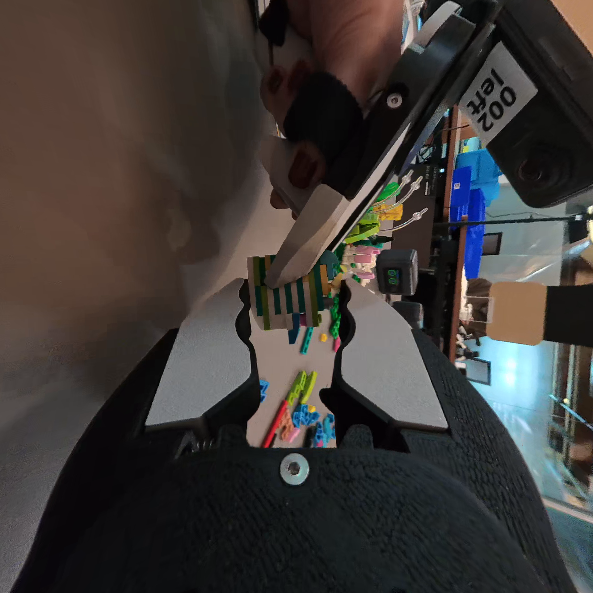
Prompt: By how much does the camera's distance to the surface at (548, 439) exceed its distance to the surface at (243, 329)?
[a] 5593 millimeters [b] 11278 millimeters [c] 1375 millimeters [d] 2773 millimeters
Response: d

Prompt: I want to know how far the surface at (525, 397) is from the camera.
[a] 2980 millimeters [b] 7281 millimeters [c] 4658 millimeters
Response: a

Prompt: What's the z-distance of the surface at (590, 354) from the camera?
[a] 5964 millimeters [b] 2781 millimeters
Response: b

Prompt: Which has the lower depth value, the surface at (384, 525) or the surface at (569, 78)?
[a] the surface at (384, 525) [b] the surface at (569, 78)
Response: a

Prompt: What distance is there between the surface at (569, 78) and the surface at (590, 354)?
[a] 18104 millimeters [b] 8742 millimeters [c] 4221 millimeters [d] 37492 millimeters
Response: c

